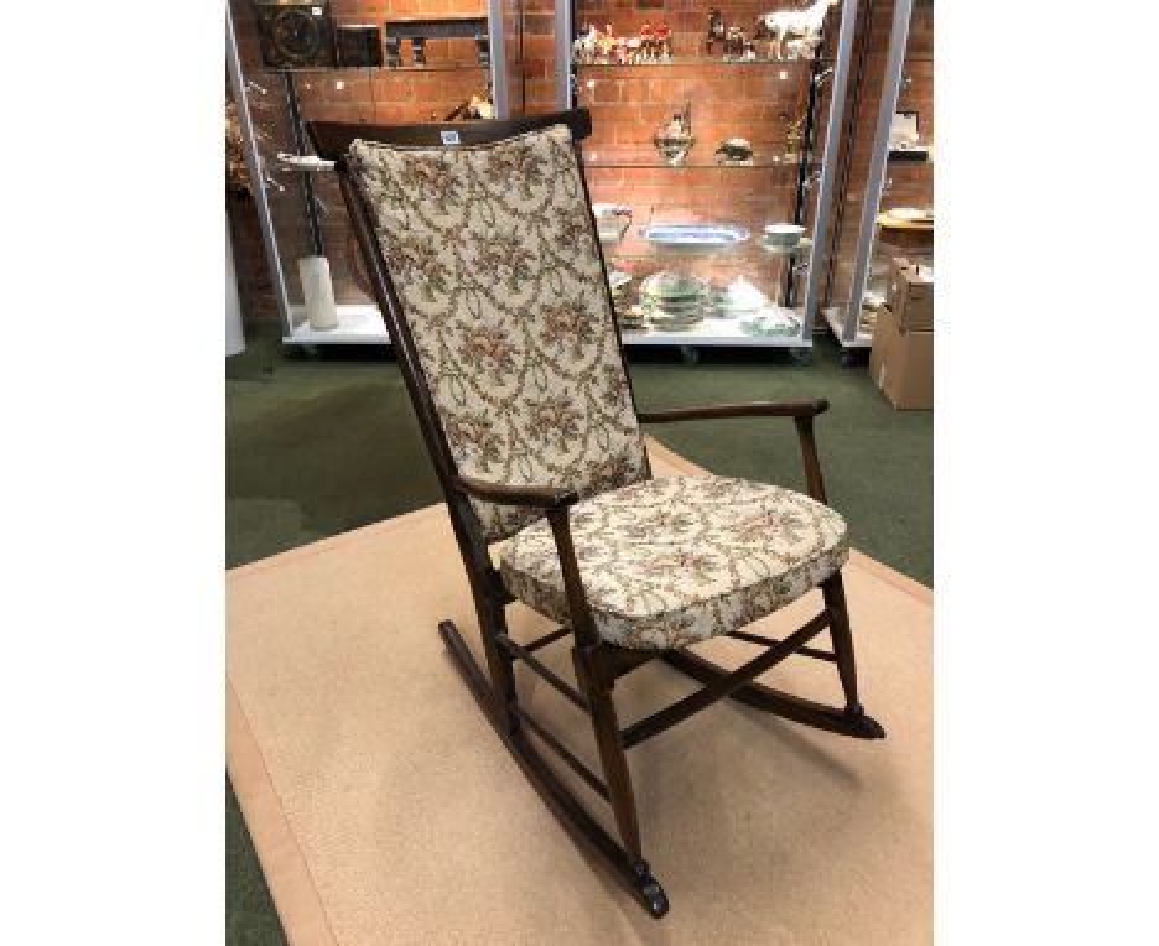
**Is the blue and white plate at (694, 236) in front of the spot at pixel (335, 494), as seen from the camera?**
No.

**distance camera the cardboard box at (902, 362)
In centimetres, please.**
268.0 cm.

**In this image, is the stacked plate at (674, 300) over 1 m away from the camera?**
Yes.

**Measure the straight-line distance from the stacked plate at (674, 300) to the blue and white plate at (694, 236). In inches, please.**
8.2 in.

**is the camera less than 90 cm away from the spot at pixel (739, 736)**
No.

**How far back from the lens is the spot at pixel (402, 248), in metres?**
1.576 m.

